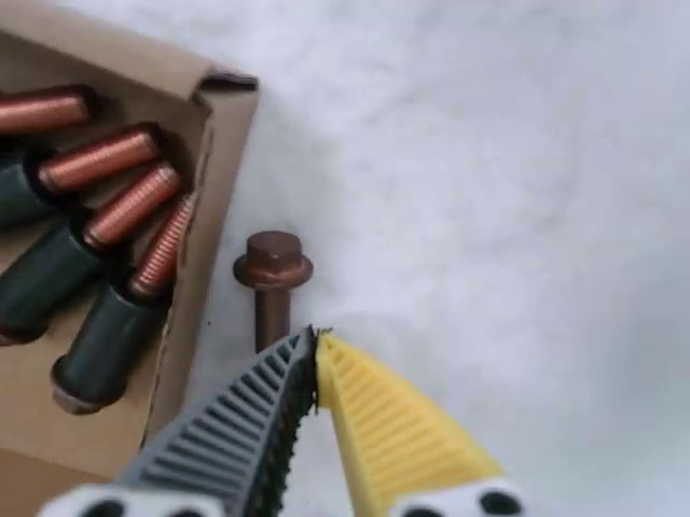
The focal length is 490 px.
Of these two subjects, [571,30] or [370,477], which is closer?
[370,477]

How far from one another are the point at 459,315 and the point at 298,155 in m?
0.067

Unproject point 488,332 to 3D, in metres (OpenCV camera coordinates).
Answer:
(0.043, 0.022, 0.148)

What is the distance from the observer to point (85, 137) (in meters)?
0.140

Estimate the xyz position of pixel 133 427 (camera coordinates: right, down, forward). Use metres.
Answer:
(-0.077, 0.060, 0.176)

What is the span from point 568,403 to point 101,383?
144 millimetres

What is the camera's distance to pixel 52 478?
6.88 inches

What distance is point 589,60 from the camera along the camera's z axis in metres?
0.121

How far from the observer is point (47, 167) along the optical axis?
133mm

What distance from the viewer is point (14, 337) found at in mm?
148

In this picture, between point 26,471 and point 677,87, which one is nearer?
point 677,87

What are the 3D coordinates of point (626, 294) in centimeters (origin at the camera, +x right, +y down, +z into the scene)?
(8.1, 1.0, 14.0)

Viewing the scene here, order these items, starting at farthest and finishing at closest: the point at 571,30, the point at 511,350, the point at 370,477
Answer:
the point at 511,350, the point at 571,30, the point at 370,477

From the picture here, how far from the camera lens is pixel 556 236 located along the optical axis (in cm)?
13.7

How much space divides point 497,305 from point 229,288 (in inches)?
3.23

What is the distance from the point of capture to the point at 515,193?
13.3 centimetres

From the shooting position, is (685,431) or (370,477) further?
(685,431)

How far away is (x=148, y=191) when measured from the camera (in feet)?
0.443

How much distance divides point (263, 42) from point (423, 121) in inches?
1.81

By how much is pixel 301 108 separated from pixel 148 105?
0.141ft

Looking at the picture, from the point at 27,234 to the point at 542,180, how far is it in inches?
6.02

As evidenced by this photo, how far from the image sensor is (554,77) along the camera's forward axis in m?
0.122

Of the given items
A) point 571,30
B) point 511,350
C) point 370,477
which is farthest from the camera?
point 511,350
